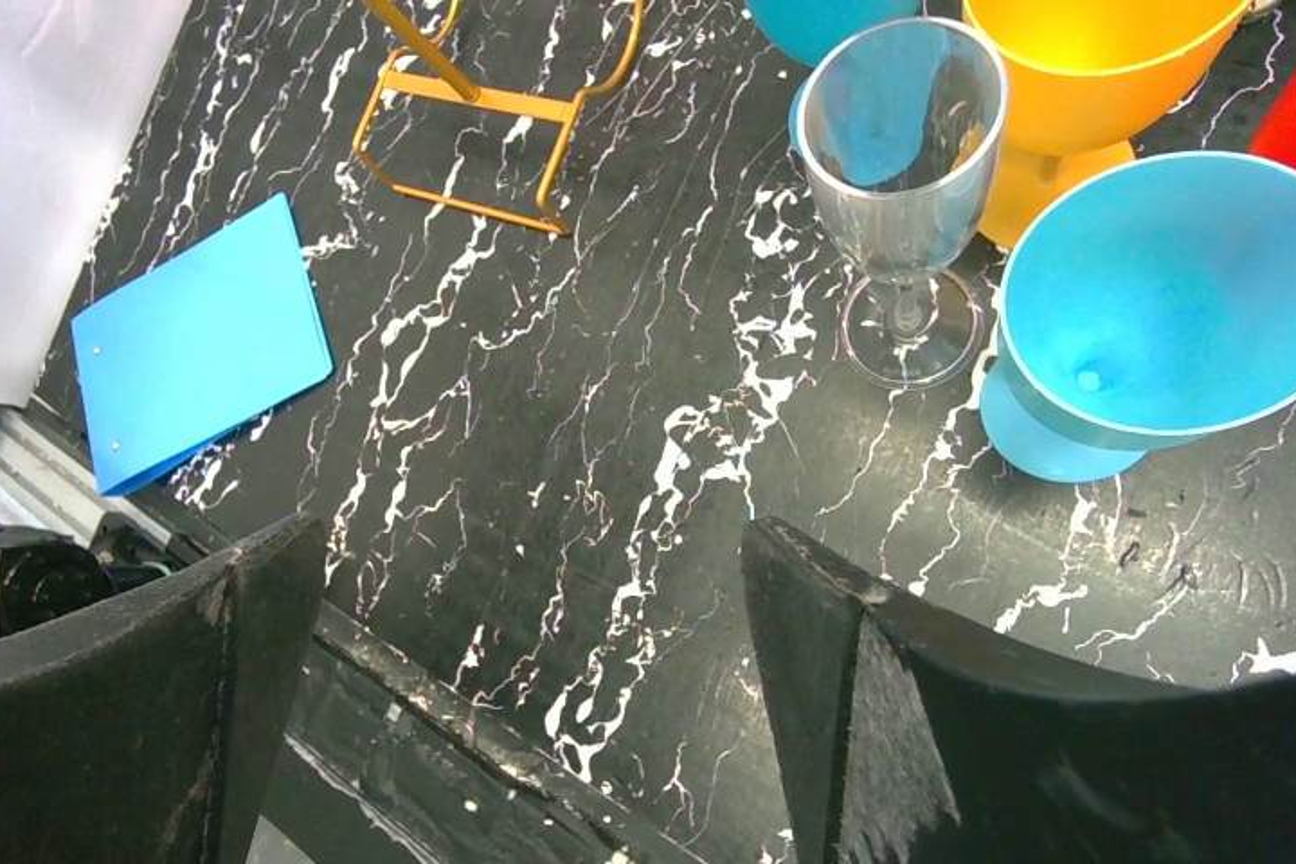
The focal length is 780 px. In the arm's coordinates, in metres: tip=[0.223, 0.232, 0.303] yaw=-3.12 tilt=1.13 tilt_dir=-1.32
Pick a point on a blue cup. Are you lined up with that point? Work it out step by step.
Blue cup: pixel (1165, 315)
Spot straight below the gripper: (790, 574)
Offset right in the picture ≈ 0.155 m
Offset up in the picture ≈ 0.086 m
Picture right, in the arm's axes = (cos(yaw), sin(yaw)) = (cos(-3.12), sin(-3.12)) = (-1.000, -0.022)
Picture up, in the arm's axes = (-sin(yaw), cos(yaw)) = (0.022, -1.000)
Move = offset right · picture right + offset up · picture up = 0.155 · (-1.000, -0.022) + 0.086 · (0.022, -1.000) = (-0.153, -0.089) m
New position = tip + move = (0.223, 0.232) + (-0.153, -0.089) = (0.070, 0.143) m
Length of the move = √((-0.153)² + (-0.089)²) = 0.177 m
Lined up (within 0.02 m)? 0.177 ≥ 0.02, so no
